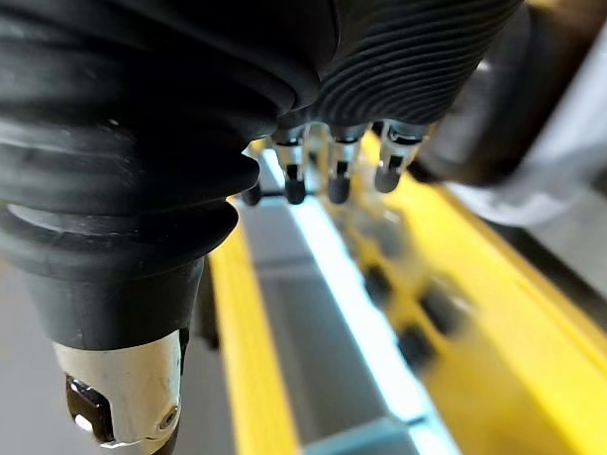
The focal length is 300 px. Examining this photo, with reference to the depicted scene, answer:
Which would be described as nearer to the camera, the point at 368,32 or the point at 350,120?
the point at 368,32

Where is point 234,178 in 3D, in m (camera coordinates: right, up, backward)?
(-0.016, 0.011, -0.068)

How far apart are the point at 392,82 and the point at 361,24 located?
28 mm

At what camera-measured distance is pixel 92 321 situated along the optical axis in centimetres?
6.7

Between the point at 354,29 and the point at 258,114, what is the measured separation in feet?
0.099

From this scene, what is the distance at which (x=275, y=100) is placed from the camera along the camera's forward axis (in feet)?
0.224

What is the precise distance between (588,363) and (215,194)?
674mm

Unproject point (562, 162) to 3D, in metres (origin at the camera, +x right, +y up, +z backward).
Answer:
(0.228, 0.057, -0.269)

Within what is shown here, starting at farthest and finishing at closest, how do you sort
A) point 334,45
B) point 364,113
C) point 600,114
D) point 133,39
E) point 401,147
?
point 600,114 > point 401,147 > point 364,113 > point 334,45 > point 133,39

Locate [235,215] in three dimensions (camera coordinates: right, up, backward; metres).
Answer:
(-0.018, 0.003, -0.078)

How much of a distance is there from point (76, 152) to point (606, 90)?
32.5cm

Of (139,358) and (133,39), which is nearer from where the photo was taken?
(133,39)

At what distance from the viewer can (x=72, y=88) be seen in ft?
0.147

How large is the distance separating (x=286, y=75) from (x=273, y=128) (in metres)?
0.013

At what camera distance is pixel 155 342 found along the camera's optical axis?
81 millimetres

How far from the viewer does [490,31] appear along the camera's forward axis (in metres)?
0.079

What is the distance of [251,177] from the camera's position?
0.074m

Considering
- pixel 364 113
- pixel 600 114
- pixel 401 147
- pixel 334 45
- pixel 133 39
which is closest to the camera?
pixel 133 39

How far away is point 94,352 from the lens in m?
0.075

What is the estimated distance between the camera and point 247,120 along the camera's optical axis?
64 millimetres

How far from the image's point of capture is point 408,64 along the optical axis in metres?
0.088

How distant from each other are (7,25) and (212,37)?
0.090 ft

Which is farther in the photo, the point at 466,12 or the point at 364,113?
the point at 364,113
